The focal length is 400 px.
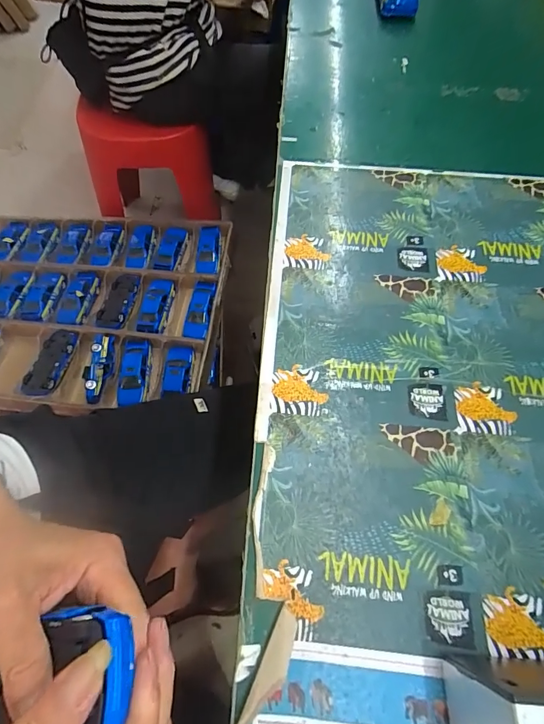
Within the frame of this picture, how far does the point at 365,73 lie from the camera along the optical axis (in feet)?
1.607

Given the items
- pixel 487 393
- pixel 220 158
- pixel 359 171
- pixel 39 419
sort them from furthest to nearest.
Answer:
pixel 220 158, pixel 39 419, pixel 359 171, pixel 487 393

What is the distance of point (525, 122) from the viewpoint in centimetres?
46.4

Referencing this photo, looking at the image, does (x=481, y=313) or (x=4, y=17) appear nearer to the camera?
(x=481, y=313)

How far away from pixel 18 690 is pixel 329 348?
0.907 ft

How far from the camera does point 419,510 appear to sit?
0.289 metres

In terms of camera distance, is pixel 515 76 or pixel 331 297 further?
pixel 515 76

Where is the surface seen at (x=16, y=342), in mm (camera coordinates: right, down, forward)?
(-514, -42, 772)

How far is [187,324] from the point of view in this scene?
77.1 centimetres

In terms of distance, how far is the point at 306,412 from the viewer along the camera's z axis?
31.5 centimetres

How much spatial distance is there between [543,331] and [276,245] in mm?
247

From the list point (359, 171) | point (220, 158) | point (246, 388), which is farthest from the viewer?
point (220, 158)

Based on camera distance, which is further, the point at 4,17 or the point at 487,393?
the point at 4,17

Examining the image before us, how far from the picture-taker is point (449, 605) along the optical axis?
0.881 ft

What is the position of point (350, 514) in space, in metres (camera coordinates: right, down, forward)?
(0.054, 0.104, 0.286)

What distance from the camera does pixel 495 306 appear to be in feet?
1.175

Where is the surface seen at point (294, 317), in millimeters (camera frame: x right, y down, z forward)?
(19, -41, 347)

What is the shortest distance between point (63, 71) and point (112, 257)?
153.7 centimetres

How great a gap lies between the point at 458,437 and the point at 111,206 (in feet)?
3.186

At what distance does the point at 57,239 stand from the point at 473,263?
90.8 centimetres

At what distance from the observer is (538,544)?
0.285 m

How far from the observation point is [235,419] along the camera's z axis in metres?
0.575

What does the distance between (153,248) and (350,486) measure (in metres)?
0.735
